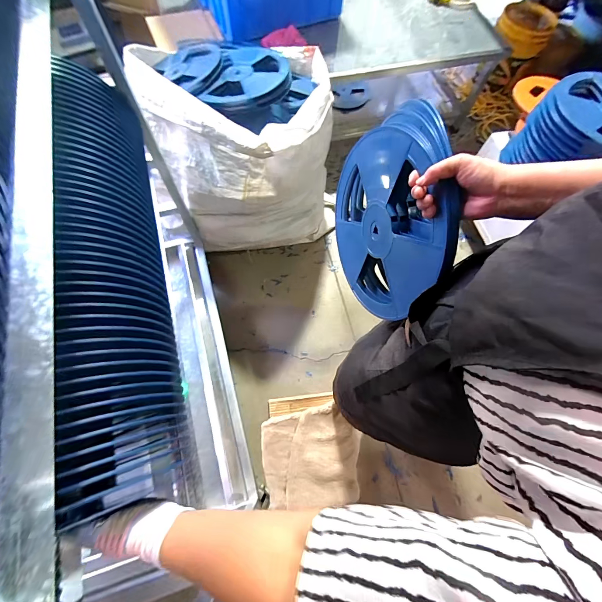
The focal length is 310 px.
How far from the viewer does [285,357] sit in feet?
4.11

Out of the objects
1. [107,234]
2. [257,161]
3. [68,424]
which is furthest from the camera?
[257,161]

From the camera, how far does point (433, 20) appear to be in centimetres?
134.6

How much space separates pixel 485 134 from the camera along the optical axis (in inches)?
62.80

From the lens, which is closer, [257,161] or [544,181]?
[544,181]

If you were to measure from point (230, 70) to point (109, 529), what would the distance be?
3.752 feet

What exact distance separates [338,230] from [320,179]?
0.62 meters

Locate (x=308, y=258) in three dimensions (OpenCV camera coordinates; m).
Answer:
(0.035, -0.194, 1.407)

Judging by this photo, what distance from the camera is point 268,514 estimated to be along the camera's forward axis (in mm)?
316

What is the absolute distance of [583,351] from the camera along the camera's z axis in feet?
0.58

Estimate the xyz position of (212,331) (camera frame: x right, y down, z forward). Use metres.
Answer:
(-0.319, 0.111, 1.110)

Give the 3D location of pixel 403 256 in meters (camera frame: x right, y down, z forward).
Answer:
(0.169, -0.074, 0.509)

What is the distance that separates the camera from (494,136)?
3.939 feet

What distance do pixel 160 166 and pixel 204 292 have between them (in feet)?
1.50

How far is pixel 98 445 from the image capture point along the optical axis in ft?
1.74

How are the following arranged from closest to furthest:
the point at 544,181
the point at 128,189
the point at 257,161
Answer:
1. the point at 544,181
2. the point at 128,189
3. the point at 257,161

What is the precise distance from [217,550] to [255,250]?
1.21 m

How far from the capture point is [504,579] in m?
0.14

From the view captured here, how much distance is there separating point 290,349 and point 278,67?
0.97 metres

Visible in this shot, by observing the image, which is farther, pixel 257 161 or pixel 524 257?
pixel 257 161

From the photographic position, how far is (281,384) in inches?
48.04

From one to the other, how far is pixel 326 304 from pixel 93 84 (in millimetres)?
981
